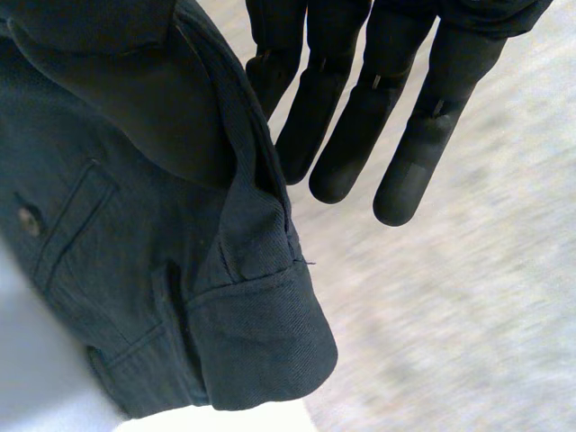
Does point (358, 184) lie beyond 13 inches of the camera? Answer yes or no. yes
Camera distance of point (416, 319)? ~0.50 metres
